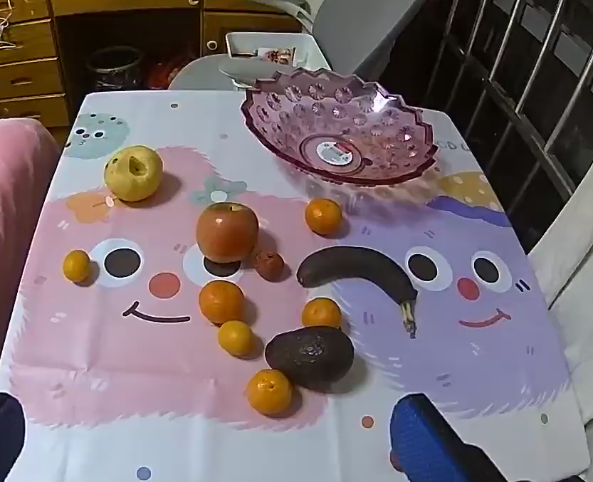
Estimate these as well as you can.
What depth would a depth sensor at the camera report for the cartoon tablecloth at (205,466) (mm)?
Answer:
338mm
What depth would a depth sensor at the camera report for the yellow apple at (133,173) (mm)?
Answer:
490mm
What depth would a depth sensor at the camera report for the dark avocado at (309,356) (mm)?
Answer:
376mm
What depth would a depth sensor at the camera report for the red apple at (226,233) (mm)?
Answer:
447mm
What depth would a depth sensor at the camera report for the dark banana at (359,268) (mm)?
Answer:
489mm
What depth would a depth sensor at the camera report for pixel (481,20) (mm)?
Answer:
825mm
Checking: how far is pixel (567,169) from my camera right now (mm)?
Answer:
642mm
